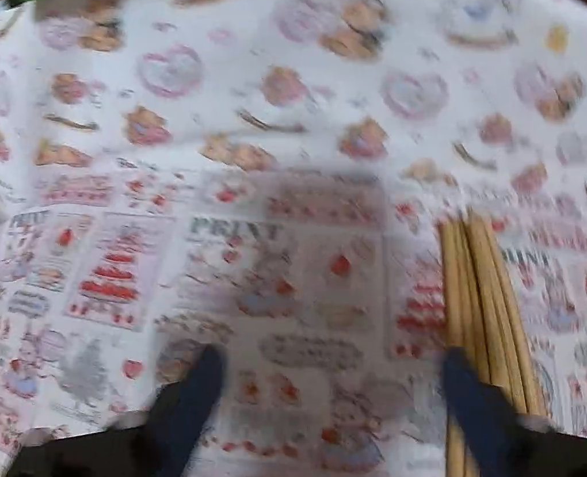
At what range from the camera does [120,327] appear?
0.165m

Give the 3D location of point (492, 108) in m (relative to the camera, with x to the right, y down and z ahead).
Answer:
(0.116, -0.080, 0.176)

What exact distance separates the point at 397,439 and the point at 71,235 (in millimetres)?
224

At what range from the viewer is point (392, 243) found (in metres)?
0.197

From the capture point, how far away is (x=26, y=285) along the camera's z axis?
7.03 inches

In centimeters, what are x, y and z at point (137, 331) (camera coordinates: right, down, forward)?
(-8.1, 4.6, 16.4)

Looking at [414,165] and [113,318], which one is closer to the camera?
[113,318]

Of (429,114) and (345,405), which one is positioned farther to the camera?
(429,114)

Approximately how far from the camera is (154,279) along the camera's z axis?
0.182 metres

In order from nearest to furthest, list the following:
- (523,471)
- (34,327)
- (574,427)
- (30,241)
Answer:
1. (523,471)
2. (574,427)
3. (34,327)
4. (30,241)

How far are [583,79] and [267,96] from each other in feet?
0.629

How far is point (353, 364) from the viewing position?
0.155 metres

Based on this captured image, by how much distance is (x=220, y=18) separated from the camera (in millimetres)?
144

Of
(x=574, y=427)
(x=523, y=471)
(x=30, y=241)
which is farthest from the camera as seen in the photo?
(x=30, y=241)

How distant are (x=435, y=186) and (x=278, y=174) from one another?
0.350 feet

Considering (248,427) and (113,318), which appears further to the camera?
(113,318)

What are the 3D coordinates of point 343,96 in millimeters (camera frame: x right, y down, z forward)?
(26, -79, 183)

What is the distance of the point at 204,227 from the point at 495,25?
0.196m

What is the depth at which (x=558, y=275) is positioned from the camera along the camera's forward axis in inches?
7.20

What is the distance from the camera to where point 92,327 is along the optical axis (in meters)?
0.165

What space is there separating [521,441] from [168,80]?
0.213 metres

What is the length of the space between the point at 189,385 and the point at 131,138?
0.572ft

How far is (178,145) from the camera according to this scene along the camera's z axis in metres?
0.213
